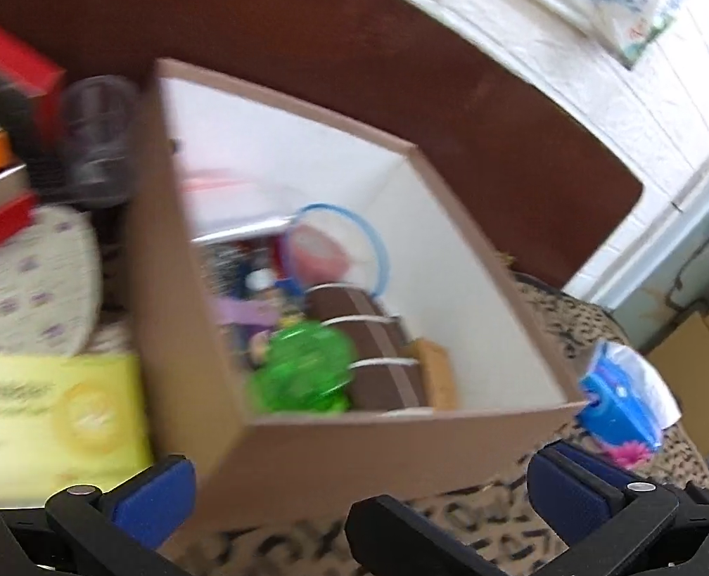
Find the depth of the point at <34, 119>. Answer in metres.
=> Around 0.253 metres.
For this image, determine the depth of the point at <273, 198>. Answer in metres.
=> It's about 0.485 metres away.
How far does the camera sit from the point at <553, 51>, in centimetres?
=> Roughly 52.1 centimetres from the viewpoint.
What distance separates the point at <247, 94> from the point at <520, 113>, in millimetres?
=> I get 299 millimetres.
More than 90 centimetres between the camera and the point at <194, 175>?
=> no
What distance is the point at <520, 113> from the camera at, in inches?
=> 20.9 inches from the camera.
